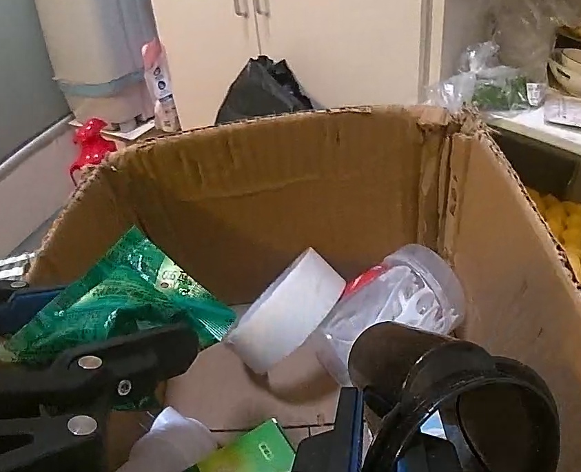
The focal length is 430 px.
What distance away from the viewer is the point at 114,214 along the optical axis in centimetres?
24.8

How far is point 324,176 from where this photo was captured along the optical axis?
9.84 inches

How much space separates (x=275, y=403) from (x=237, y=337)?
2.42 inches

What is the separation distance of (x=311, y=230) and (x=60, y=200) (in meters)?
1.479

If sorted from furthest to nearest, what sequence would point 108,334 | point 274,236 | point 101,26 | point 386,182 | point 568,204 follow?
point 101,26, point 568,204, point 274,236, point 386,182, point 108,334

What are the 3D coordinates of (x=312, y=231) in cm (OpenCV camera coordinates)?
(1.4, -0.3, 27.7)

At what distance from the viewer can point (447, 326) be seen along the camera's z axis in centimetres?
24.1

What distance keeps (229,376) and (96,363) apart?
0.615ft

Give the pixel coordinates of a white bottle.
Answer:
(148, 470)

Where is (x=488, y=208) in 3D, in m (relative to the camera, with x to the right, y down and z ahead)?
(0.097, -0.016, 0.195)

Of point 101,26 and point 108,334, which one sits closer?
point 108,334

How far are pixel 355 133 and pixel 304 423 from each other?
176 millimetres

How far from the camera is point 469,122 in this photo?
8.30 inches

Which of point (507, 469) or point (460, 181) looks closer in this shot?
point (507, 469)

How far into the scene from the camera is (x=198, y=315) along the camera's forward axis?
0.151 m

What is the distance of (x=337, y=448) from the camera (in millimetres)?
85

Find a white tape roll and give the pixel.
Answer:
[286,318]

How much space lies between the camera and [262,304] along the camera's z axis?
22.5 centimetres

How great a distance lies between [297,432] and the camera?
0.244 meters
